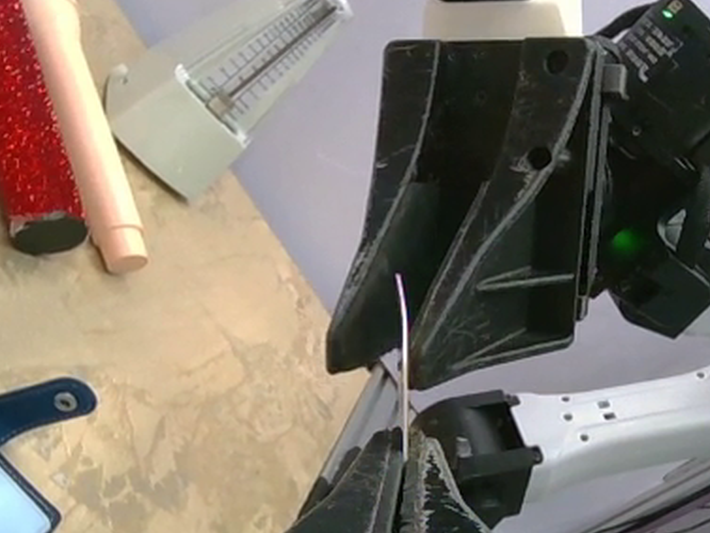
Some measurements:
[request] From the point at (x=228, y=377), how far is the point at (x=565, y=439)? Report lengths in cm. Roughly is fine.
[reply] My estimate is 24 cm.
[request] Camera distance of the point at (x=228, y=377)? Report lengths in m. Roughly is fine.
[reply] Its depth is about 0.54 m.
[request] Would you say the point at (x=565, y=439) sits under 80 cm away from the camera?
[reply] Yes
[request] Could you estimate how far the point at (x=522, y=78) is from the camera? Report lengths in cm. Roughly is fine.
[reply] 23 cm, roughly.
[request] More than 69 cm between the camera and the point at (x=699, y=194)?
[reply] No
